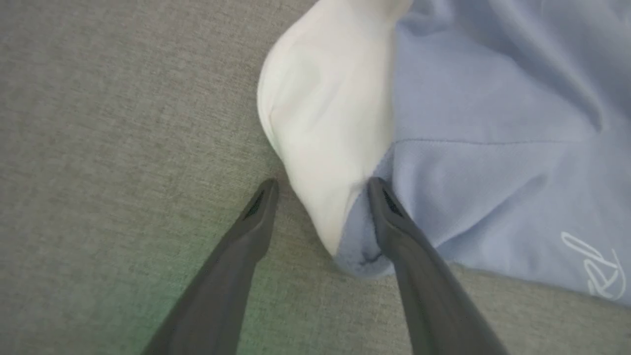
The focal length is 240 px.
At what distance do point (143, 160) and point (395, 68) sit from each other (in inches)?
4.56

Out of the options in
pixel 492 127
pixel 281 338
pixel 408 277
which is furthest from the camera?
pixel 492 127

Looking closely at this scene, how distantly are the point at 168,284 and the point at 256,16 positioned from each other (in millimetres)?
122

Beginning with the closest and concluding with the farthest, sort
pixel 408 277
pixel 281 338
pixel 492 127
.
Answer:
pixel 408 277 → pixel 281 338 → pixel 492 127

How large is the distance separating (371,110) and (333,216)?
0.165 ft

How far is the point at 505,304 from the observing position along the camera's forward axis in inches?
4.14

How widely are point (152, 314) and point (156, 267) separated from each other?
0.66 inches

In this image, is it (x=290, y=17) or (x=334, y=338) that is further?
(x=290, y=17)

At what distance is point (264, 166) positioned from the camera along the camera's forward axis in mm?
101

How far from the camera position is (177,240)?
91 millimetres

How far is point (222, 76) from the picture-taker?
106mm

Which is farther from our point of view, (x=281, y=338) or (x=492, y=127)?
(x=492, y=127)

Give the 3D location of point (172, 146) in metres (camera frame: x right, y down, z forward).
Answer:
(-0.057, -0.009, 0.097)

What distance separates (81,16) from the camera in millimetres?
103

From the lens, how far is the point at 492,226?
0.336 feet

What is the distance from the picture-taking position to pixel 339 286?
97mm

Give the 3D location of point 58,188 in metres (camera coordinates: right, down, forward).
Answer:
(-0.097, 0.008, 0.088)

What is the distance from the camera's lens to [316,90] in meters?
0.105

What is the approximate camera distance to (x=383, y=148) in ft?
0.347

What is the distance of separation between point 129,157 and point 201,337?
0.250 ft

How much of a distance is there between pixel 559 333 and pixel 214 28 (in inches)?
8.67

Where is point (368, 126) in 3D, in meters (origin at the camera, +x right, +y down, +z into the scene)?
(0.025, -0.019, 0.107)
